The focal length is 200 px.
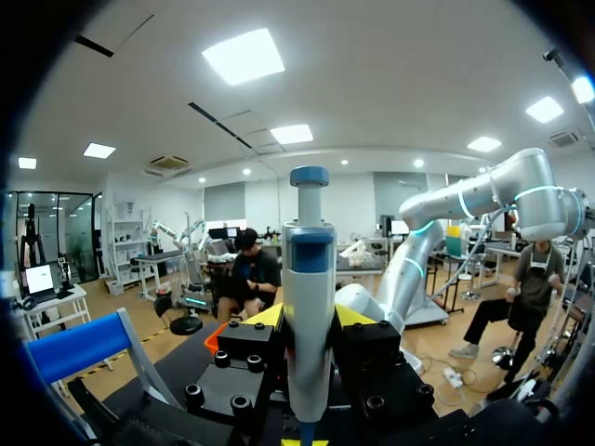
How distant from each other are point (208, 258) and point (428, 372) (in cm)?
251.0

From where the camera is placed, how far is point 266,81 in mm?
1555

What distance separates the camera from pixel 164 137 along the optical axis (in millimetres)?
2184

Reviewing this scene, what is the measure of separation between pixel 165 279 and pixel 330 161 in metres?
4.762

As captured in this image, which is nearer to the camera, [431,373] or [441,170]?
[431,373]

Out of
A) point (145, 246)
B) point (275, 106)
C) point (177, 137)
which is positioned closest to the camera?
point (275, 106)

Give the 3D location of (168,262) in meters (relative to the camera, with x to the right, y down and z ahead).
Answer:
(-3.657, 0.790, 4.248)

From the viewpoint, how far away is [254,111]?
83.41 inches

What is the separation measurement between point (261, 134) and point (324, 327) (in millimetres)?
3263

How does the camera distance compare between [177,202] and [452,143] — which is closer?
[452,143]

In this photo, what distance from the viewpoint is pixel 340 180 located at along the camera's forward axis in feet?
16.789

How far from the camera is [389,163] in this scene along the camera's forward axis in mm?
4215

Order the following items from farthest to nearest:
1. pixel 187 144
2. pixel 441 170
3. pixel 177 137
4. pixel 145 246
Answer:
pixel 441 170, pixel 145 246, pixel 187 144, pixel 177 137

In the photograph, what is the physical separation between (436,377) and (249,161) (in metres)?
4.431

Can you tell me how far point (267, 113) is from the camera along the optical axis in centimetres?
222.7

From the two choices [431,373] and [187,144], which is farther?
[187,144]

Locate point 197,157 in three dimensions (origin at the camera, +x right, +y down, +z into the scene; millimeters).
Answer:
(-2199, -1509, 3317)

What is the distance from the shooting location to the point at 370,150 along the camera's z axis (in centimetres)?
347.1

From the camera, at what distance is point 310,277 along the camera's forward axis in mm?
77

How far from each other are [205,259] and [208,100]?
2.285 metres

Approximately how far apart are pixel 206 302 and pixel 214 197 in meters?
3.827

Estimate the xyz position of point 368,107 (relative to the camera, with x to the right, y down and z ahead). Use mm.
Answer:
(796, -1628, 2100)

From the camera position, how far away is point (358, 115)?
235.3 cm
